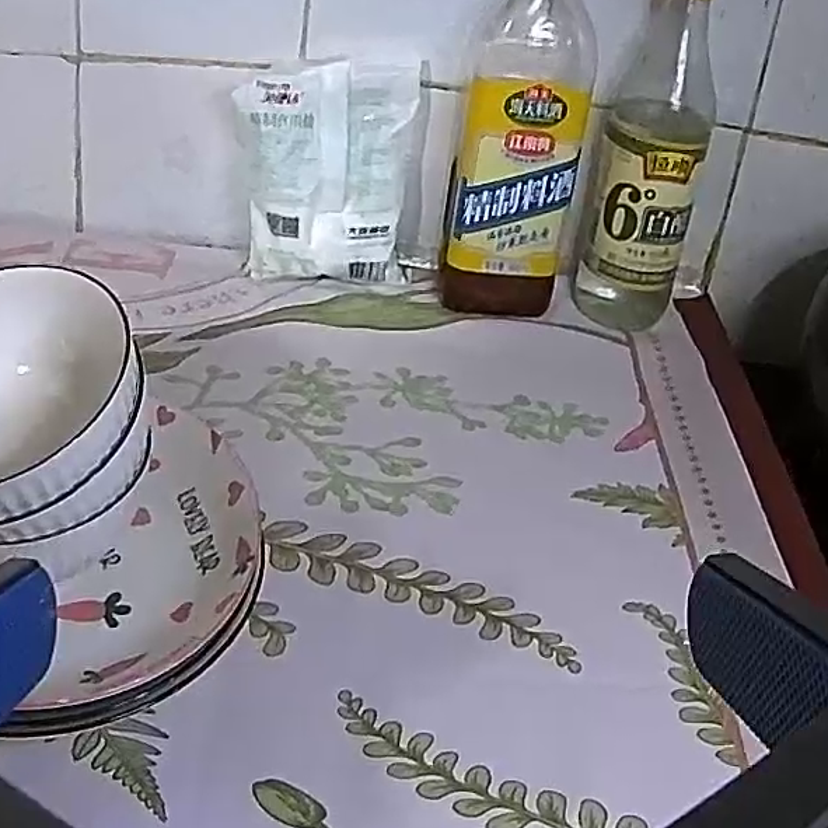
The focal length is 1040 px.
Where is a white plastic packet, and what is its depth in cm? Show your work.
Position in the image: (327, 136)
Endpoints: (319, 276), (328, 60)
Size in the image = √((328 − 319)² + (276 − 60)²) = 216 px
Actual size ≈ 13.7 cm
Depth = focal length × actual size / size in the image = 1040 × 13.7 / 216 = 66.0 cm
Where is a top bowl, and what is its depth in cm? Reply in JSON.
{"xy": [0, 397], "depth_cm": 40.8}
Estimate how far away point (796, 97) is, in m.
0.654
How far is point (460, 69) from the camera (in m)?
0.653
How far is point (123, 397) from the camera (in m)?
0.370
